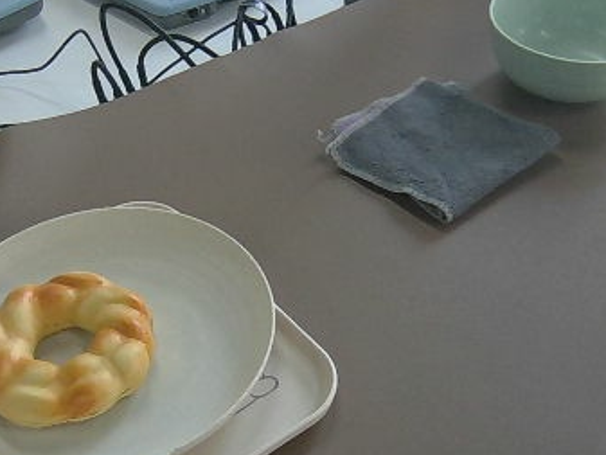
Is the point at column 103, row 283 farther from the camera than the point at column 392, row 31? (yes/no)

No.

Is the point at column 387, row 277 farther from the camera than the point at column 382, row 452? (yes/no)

Yes.

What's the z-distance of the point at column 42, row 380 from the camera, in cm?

43.9 cm.

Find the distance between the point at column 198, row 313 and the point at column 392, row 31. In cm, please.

36.6 cm.

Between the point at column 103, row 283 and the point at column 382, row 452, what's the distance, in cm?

19.1 cm.

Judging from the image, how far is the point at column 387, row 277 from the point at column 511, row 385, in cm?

10.7 cm.

